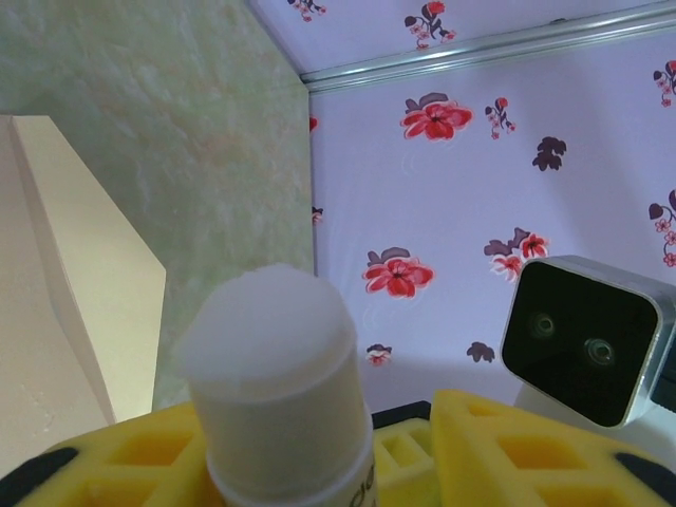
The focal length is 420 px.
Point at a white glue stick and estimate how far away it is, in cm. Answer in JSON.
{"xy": [266, 354], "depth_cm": 4.9}
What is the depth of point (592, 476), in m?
0.059
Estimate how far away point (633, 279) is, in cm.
12.4
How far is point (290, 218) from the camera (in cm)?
61.9
